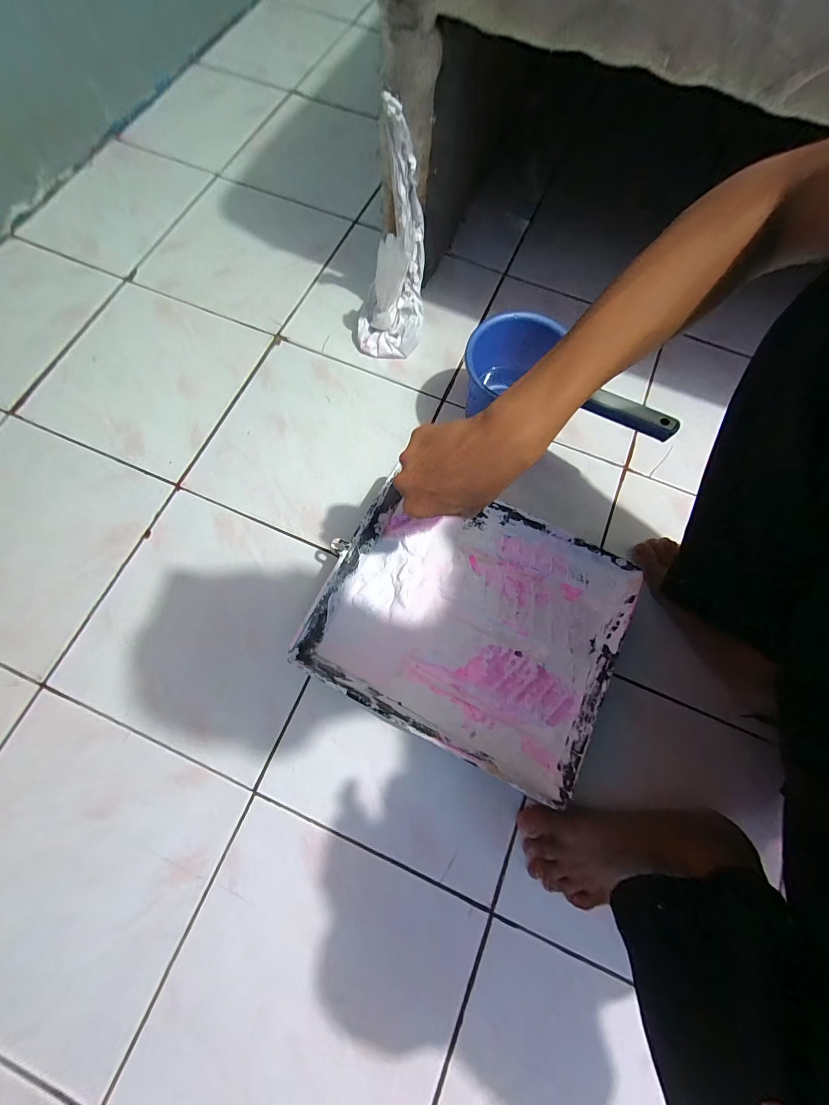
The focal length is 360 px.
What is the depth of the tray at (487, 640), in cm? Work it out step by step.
Edges: (331, 569), (603, 696)
Real size ≈ 37.6 cm
Size in the image = √((603 - 331)² + (696 - 569)²) = 300 px
Depth = focal length · real size / size in the image = 360 · 37.6 / 300 = 45.1 cm
